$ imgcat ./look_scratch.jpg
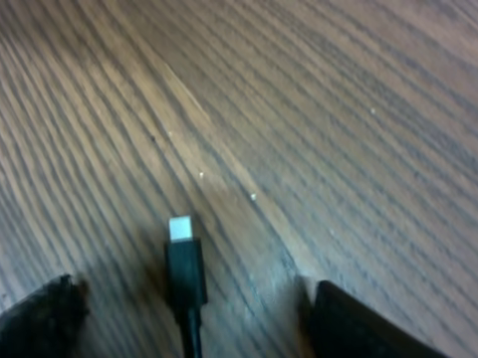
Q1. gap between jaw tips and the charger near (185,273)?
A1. 0.7 cm.

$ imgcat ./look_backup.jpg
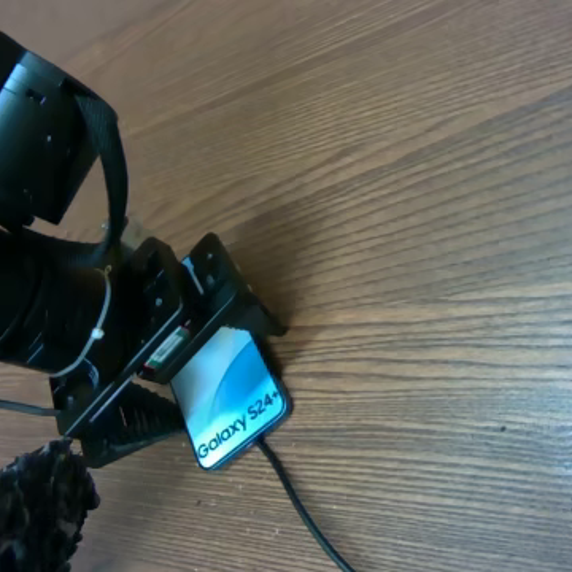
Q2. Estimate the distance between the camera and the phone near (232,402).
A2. 33.9 cm.

